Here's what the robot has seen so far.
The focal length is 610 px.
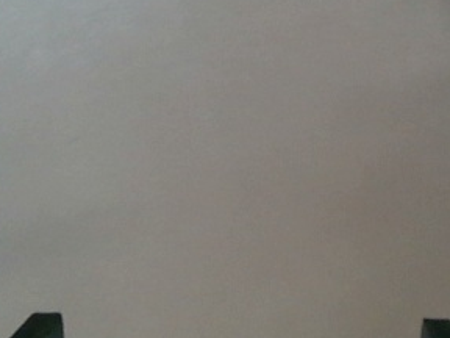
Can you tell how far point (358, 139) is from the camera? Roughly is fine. Looking through the camera, point (358, 139) is about 560 mm away.
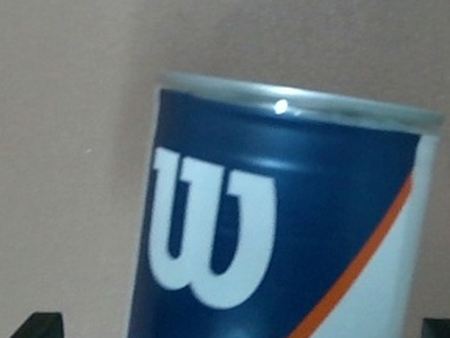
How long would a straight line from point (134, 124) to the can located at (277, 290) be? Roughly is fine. A straight line from point (134, 124) to the can located at (277, 290) would be 97 mm long.
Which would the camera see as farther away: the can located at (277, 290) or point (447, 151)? For the can located at (277, 290) versus point (447, 151), the deeper object is point (447, 151).
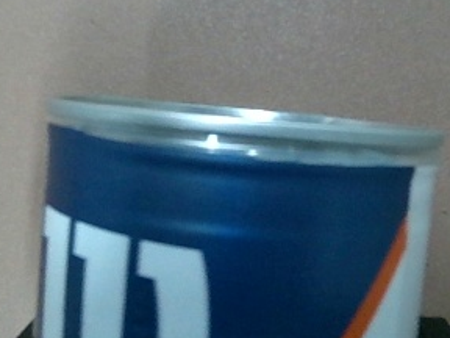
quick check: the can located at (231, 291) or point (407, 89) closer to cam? Of the can located at (231, 291) and point (407, 89), the one in front from the camera's view is the can located at (231, 291).
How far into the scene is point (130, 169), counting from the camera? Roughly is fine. Relative to the camera, point (130, 169) sits at a depth of 89 mm.
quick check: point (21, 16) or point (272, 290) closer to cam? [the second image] Between point (272, 290) and point (21, 16), the nearer to the camera turns out to be point (272, 290).
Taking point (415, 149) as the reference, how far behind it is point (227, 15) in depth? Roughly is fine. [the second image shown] Behind point (415, 149), at a greater camera distance, sits point (227, 15), by 66 mm.
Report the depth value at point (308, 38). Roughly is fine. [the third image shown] The distance from the camera to point (308, 38) is 153 mm.
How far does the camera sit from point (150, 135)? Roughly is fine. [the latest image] Measured from the camera, point (150, 135) is 88 mm away.
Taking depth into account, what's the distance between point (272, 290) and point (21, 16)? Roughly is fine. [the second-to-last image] Measured point to point, point (272, 290) and point (21, 16) are 136 mm apart.
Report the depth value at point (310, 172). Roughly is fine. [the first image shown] Point (310, 172) appears at a camera distance of 576 mm.
